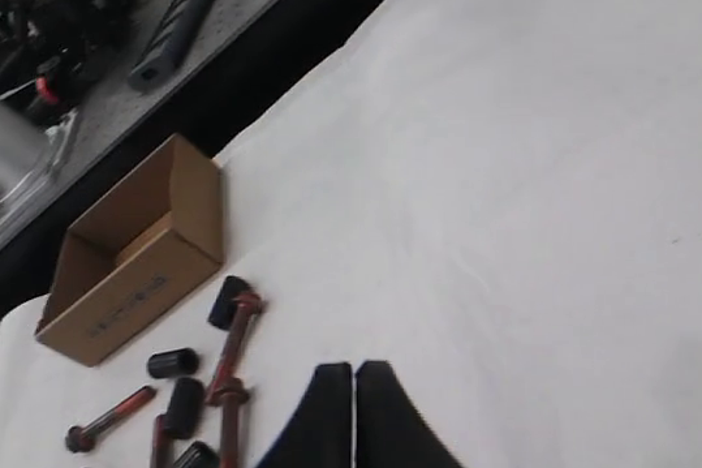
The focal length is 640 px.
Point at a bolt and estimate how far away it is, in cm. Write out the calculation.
Location: (81, 438)
Endpoints: (66, 446), (153, 398)
Apparent span = √((153 - 66)² + (446 - 398)²) = 99 px
Physical span ≈ 6.9 cm
Depth = focal length · physical span / apparent span = 640 · 6.9 / 99 = 44.6 cm
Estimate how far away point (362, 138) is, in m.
0.473
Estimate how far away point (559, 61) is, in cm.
38.2
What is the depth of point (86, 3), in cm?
88.7
